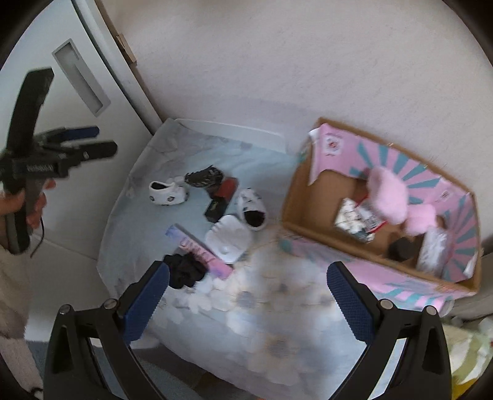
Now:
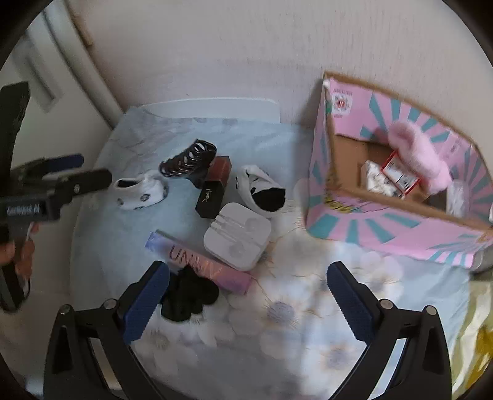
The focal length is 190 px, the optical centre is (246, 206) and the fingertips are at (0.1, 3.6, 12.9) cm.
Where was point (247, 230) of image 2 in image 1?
[234, 237]
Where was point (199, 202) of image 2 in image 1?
[208, 210]
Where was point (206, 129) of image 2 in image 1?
[226, 150]
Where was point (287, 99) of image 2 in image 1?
[291, 135]
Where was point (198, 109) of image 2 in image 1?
[222, 131]
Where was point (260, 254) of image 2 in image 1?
[240, 255]
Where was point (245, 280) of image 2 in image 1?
[227, 270]
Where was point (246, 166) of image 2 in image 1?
[244, 189]
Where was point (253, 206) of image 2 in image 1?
[243, 220]
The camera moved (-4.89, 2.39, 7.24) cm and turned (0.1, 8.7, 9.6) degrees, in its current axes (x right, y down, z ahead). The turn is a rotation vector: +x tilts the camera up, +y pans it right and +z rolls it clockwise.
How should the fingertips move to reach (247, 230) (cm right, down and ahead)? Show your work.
Same point in image 1: (234, 237)
Lens distortion: small
Corrected for the turn = (234, 237) rotated by (-0.1, -8.7, -9.6) degrees = (210, 242)
Disparity in x = 210 - 247 = -37 px
Pixels from centre = 210 - 246 = -36 px
Depth = (focal length * move right - pixels from centre * move ahead) / disparity = (190 * (-4.89) - (-36) * 7.24) / (-37) = (-929.1 - (-260.64)) / (-37) = -668.46 / (-37) = 18.1 cm
Right of the camera = (x - centre x) * depth / focal length = (247 - 246) * 18.1 / 190 = 0.1 cm
Down from the camera = (y - centre y) * depth / focal length = (230 - 206) * 18.1 / 190 = 2.3 cm
Offset = (right, down, depth) - fingertips = (0.1, 2.3, 18.1) - (0.1, 3.6, 12.9) = (0.0, -1.3, 5.2) cm
Is that point where the fingertips would close? no
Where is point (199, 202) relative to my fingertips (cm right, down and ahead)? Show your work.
Same point in image 1: (208, 210)
Lens distortion: small
Corrected for the turn = (208, 210) rotated by (-0.1, -8.7, -9.6) degrees = (178, 220)
Disparity in x = 178 - 199 = -21 px
Pixels from centre = 178 - 246 = -68 px
Depth = (focal length * move right - pixels from centre * move ahead) / disparity = (190 * (-4.89) - (-68) * 7.24) / (-21) = (-929.1 - (-492.32)) / (-21) = -436.78 / (-21) = 20.8 cm
Right of the camera = (x - centre x) * depth / focal length = (199 - 246) * 20.8 / 190 = -5.1 cm
Down from the camera = (y - centre y) * depth / focal length = (202 - 206) * 20.8 / 190 = -0.4 cm
Offset = (right, down, depth) - fingertips = (-5.1, -0.4, 20.8) - (0.1, 3.6, 12.9) = (-5.2, -4.0, 7.9) cm
Is that point where the fingertips would close? no
